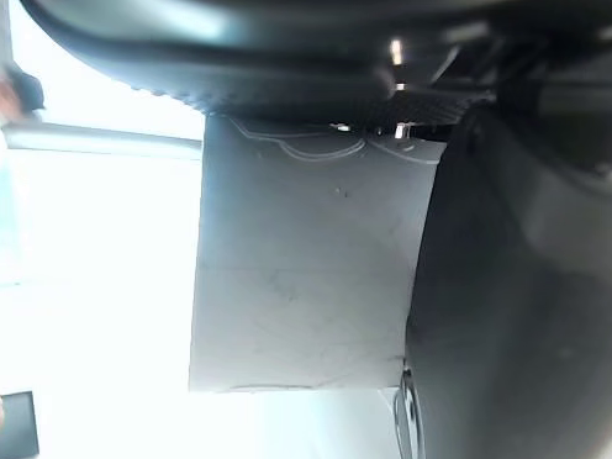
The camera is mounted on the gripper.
Query: Please report the distance between the lens and point (353, 27). Answer in centimeters. Number only.
Result: 4.6
Query: What's the as-the-crow-flies distance from point (222, 179) to point (575, 164)? Answer in centimeters. Number only.
Result: 6.2
Query: depth of point (453, 291)
Answer in centimeters. Number only.
Result: 6.3
Query: What is the distance between point (223, 275) and point (407, 410), measured point to point? Answer in centimeters. Number only.
Result: 5.1
